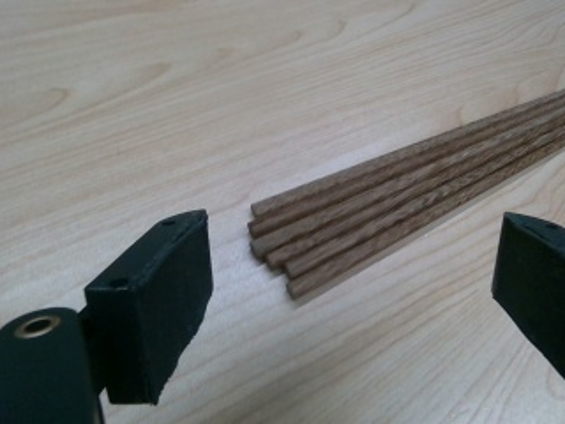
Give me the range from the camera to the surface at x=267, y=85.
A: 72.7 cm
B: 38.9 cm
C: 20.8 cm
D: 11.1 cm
C
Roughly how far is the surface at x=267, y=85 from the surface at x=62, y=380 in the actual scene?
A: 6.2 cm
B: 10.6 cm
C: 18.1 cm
C
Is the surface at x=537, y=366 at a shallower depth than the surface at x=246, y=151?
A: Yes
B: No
A
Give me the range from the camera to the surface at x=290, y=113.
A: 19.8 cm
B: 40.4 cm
A
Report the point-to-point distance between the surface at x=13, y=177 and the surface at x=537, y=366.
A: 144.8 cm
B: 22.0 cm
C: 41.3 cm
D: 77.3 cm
B
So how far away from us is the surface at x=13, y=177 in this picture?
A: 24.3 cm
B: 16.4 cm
B
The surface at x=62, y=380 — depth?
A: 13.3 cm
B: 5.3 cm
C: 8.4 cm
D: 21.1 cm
B
